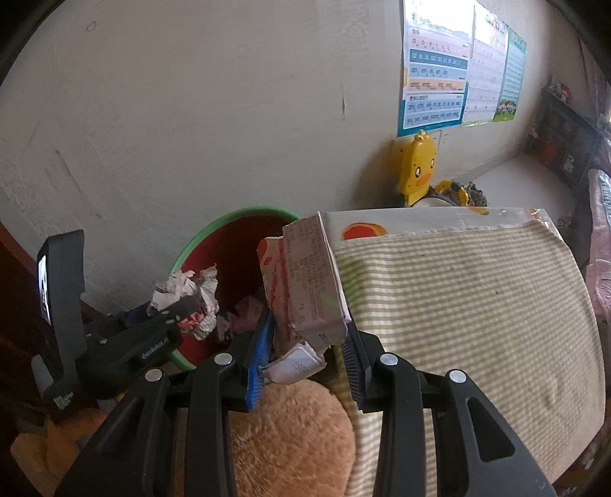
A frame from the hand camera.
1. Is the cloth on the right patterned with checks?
Yes, it's checked.
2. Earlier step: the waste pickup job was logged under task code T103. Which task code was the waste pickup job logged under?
The waste pickup job was logged under task code T103.
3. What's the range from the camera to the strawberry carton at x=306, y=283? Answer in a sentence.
That's 11.3 cm.
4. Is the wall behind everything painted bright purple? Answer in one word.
No
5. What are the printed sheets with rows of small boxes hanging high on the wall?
Calendar or timetable posters
